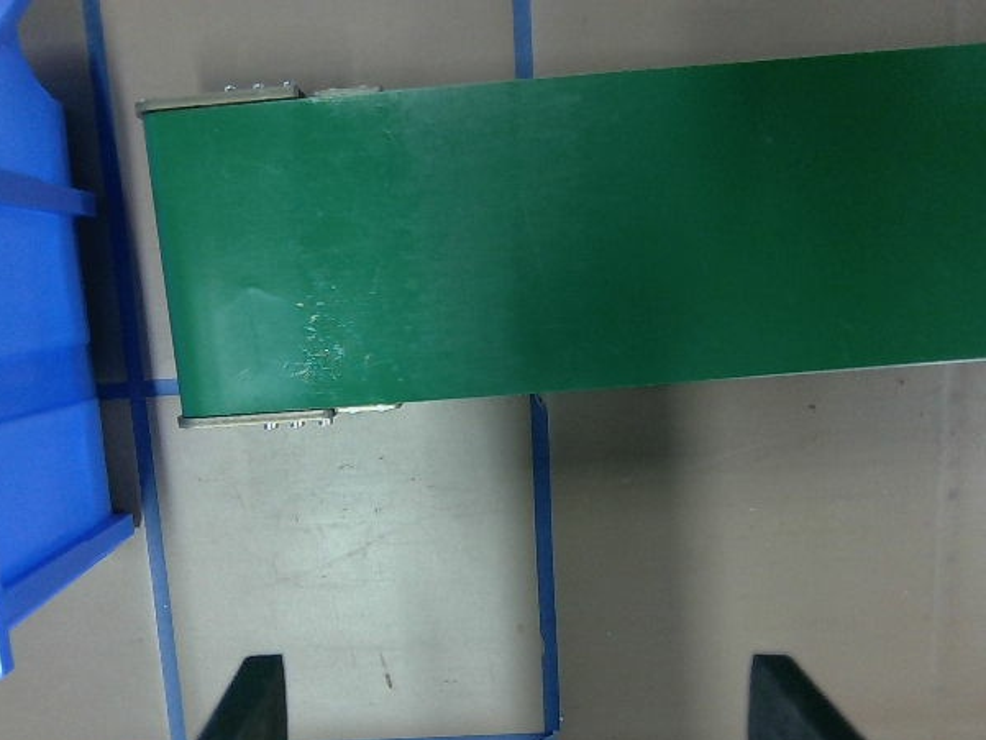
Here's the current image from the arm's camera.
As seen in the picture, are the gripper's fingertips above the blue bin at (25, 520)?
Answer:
no
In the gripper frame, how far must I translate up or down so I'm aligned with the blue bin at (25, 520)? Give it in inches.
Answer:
down: 1.1 inches
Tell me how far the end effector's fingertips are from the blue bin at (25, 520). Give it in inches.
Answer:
12.3 inches
